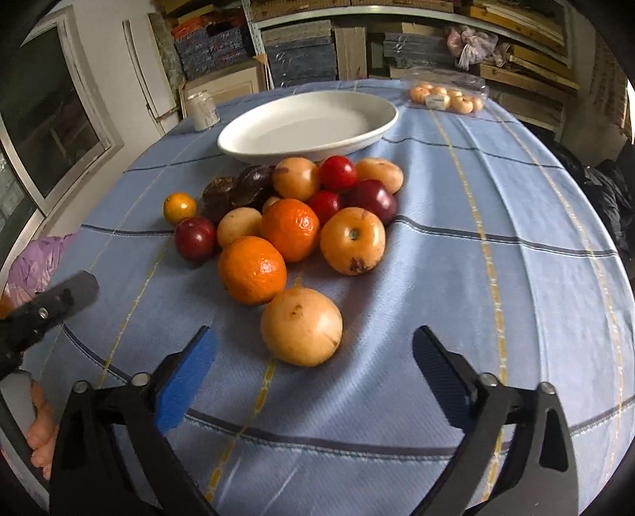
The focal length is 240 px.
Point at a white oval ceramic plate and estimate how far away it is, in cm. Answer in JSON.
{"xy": [316, 126], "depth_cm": 33.3}
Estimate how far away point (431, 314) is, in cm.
14.5
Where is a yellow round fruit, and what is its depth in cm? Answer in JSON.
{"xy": [301, 323], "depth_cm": 12.2}
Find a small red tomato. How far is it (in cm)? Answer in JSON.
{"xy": [338, 172], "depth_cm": 18.3}
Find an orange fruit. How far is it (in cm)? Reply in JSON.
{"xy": [252, 271], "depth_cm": 14.2}
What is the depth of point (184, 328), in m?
0.168
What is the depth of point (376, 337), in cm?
14.1
